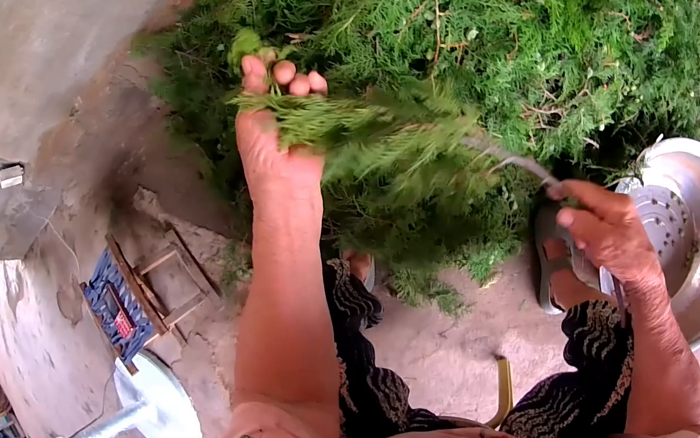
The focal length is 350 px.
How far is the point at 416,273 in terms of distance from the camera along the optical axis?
2.352 feet

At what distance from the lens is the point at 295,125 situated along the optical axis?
0.257 meters

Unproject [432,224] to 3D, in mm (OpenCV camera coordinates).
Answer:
(139, 10, 578)

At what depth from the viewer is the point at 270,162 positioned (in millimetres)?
255

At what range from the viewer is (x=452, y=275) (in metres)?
0.710

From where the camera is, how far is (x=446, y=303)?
2.325 ft

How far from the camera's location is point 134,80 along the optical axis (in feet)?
2.380

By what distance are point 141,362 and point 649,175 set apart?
4.734 feet

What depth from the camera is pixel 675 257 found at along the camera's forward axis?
1.855ft

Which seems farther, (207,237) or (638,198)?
(207,237)

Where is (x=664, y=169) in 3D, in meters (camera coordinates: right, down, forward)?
(0.695, -0.095, 0.536)

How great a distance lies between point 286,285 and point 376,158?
0.395ft

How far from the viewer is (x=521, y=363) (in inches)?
26.26

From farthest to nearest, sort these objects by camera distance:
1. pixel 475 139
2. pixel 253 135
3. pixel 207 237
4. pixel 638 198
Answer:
pixel 207 237 → pixel 638 198 → pixel 475 139 → pixel 253 135

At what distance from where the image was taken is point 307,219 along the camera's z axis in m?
0.272

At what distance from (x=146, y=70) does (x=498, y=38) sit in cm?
78.8

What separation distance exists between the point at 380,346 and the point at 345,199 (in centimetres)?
39.8

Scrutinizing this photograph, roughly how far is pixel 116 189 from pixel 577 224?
1158 millimetres

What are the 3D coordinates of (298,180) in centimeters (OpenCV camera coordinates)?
(-3.9, -2.8, 26.3)

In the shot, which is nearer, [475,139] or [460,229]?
[475,139]

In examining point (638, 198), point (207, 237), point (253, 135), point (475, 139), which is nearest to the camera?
point (253, 135)

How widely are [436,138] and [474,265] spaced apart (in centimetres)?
47.7
